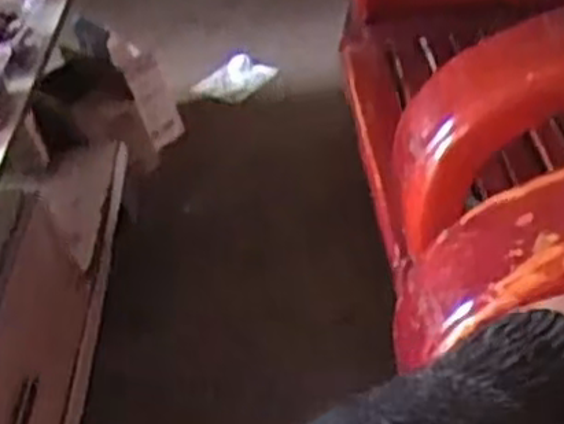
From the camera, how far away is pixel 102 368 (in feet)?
3.623

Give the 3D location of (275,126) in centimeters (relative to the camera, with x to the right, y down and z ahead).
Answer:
(-1.0, -13.4, 145.9)

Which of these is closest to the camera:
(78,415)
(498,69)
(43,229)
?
(498,69)

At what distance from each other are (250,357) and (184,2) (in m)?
0.750

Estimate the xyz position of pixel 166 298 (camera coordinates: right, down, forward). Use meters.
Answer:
(-0.150, 0.114, 1.205)

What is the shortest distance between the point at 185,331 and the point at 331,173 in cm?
34.7

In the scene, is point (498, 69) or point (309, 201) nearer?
point (498, 69)

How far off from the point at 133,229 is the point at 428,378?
3.334 feet

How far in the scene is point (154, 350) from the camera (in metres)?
1.139

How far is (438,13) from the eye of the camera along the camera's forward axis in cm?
115.8

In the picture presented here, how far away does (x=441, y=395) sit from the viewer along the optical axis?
269 millimetres

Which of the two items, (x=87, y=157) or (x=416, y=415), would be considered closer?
(x=416, y=415)

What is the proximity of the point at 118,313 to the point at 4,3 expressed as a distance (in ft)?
1.331

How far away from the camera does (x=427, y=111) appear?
24.60 inches

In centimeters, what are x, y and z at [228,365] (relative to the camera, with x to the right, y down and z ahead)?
(-6.6, 19.0, 112.4)

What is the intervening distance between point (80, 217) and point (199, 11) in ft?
1.867

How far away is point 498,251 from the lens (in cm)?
48.2

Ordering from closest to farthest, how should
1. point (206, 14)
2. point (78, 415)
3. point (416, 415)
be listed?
point (416, 415) → point (78, 415) → point (206, 14)

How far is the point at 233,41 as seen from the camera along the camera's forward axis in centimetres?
168.4

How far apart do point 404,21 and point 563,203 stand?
28.42 inches

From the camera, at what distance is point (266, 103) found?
5.053 feet

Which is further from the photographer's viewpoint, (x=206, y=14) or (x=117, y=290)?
(x=206, y=14)

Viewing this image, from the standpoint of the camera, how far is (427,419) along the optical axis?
25.6 cm
